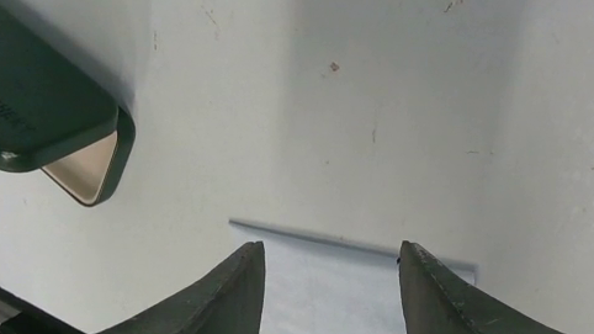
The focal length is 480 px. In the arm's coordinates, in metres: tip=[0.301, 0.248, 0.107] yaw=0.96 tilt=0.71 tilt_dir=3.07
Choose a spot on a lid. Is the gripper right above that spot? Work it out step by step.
Lid: at (15, 101)
Where the gripper would land: (410, 182)
Gap right in the picture ~ -0.176 m
Gap up in the picture ~ 0.039 m
Picture right, in the arm's axes = (cos(yaw), sin(yaw)) = (cos(0.96), sin(0.96)) = (0.574, 0.819)
Picture up, in the arm's axes = (-sin(yaw), cos(yaw)) = (-0.819, 0.574)
Move = gap right * picture right + gap up * picture up = -0.176 * (0.574, 0.819) + 0.039 * (-0.819, 0.574) = (-0.133, -0.122) m
Goal = tip + move = (0.301, 0.248) + (-0.133, -0.122) = (0.168, 0.126) m
Length of the move = sqrt((-0.133)**2 + (-0.122)**2) = 0.180 m
Lined up (within 0.02 m)? 0.180 >= 0.02, so no
